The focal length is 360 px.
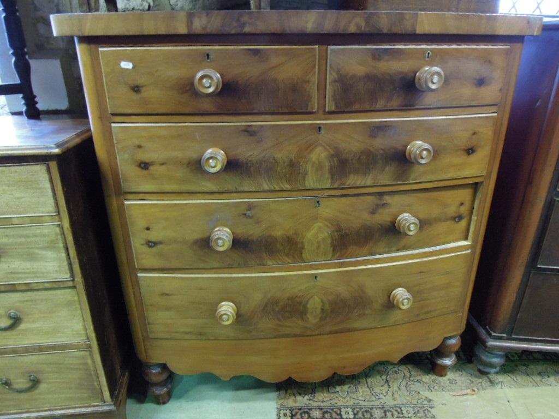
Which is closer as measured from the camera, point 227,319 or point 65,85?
point 227,319

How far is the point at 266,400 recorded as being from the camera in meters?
1.06

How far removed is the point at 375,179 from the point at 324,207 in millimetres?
129

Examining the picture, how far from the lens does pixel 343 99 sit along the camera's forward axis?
73cm

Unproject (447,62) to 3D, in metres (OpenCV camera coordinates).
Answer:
(0.35, -0.31, 0.75)

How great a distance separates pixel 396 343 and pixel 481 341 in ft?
1.04

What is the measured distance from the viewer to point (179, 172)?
0.75 m

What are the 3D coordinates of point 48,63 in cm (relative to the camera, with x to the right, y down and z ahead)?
(-69, -44, 107)

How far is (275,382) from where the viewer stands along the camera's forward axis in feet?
3.32

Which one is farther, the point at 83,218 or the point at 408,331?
the point at 408,331

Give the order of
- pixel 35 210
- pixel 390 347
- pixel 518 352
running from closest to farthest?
pixel 35 210
pixel 390 347
pixel 518 352

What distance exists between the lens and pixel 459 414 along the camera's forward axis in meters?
1.01

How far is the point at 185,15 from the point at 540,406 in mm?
1368

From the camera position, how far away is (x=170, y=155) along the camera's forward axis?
0.74 meters

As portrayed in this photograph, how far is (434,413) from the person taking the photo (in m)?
1.02

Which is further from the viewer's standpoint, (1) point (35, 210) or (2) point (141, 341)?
(2) point (141, 341)

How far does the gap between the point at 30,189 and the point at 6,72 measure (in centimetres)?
63

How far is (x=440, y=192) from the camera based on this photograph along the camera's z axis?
86cm

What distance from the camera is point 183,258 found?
83 centimetres

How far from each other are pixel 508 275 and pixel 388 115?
616 mm

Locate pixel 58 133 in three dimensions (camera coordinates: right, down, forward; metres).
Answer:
(-0.50, -0.17, 0.80)

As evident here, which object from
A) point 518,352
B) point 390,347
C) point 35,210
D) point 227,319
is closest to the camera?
point 35,210

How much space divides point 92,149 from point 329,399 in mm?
953
